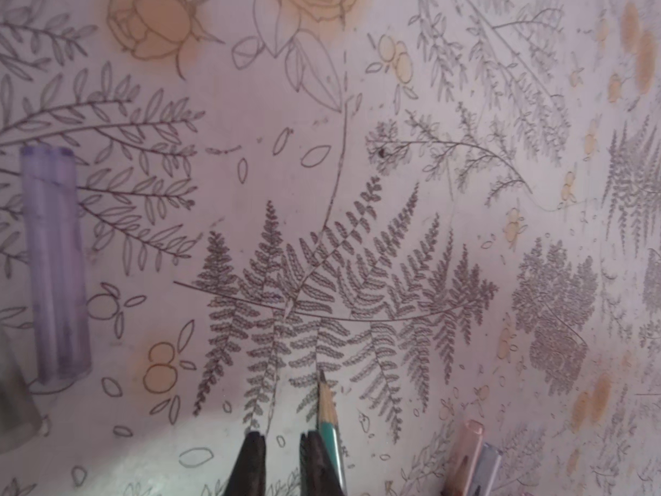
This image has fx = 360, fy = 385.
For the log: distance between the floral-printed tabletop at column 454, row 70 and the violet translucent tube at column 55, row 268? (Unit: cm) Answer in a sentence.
It comes to 14.8 centimetres.
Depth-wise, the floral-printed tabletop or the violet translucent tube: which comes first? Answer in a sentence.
The nearer one is the violet translucent tube.
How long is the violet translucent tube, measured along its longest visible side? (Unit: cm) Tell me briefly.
Probably 4.9 centimetres.
